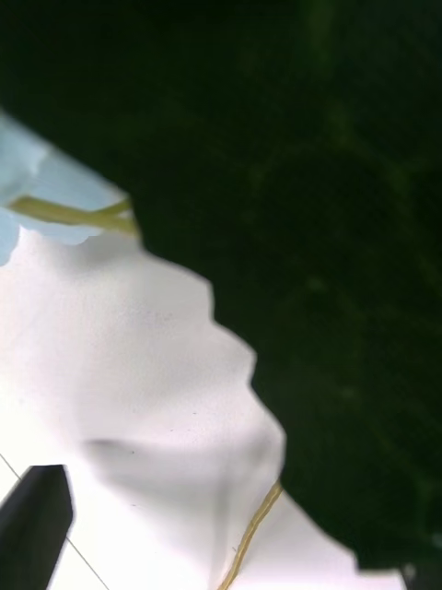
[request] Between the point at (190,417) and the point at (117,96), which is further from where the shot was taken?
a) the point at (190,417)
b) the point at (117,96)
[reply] a) the point at (190,417)
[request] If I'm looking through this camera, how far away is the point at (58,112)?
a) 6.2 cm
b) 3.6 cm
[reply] a) 6.2 cm
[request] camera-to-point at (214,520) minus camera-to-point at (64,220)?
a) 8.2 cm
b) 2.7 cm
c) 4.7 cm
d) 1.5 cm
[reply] c) 4.7 cm
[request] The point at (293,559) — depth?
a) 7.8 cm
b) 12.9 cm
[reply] b) 12.9 cm
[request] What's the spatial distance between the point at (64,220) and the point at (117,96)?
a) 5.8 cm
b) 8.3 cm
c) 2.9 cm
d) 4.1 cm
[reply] c) 2.9 cm
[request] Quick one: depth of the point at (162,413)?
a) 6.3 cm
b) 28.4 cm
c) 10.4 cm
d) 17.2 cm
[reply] c) 10.4 cm
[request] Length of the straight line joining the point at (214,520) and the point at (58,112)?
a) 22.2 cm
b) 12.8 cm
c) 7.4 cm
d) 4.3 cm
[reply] b) 12.8 cm
